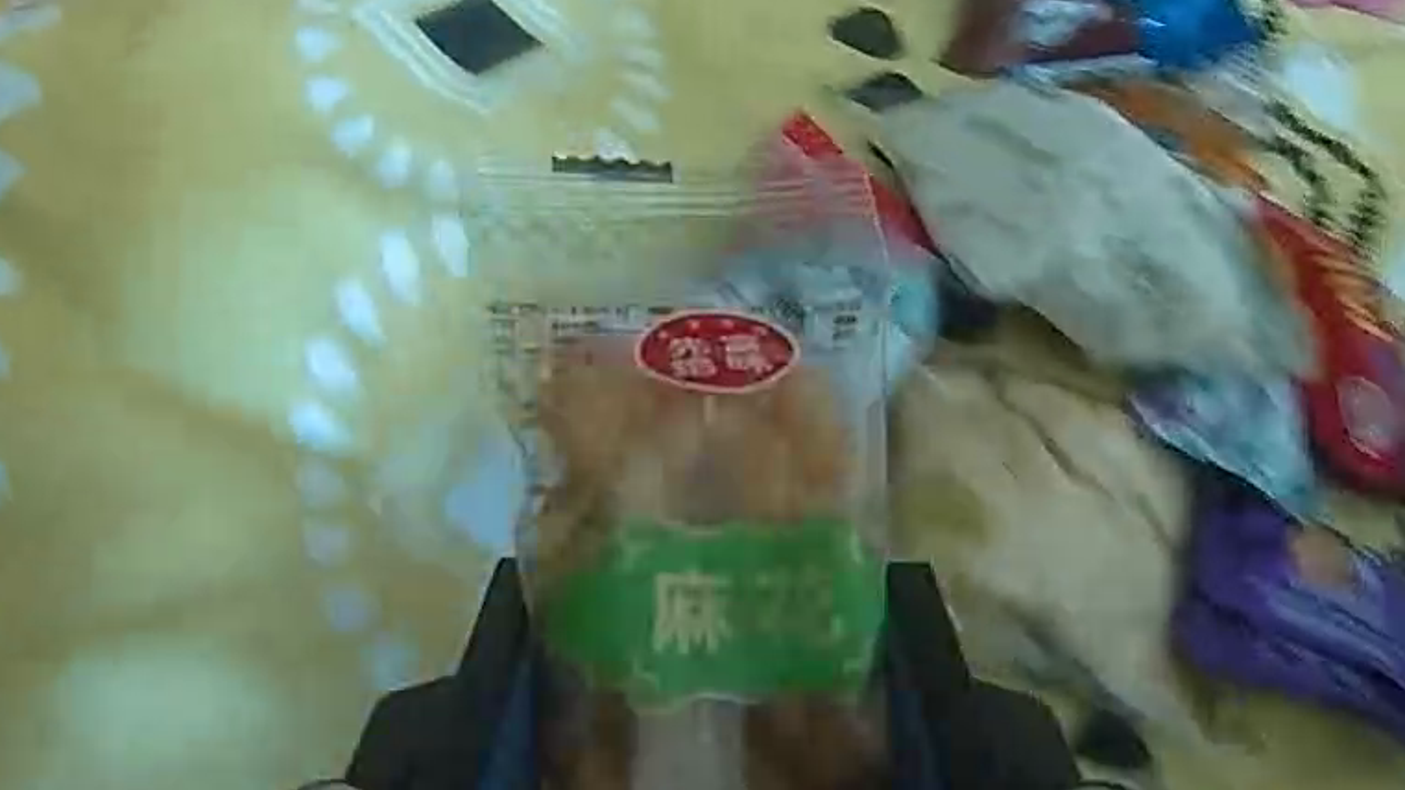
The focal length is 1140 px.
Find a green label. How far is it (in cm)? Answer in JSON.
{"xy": [750, 608], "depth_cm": 10.3}
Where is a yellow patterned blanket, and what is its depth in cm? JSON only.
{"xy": [156, 432], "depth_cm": 15.5}
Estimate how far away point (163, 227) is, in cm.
17.4
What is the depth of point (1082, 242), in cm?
20.9
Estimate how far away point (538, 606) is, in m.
0.106
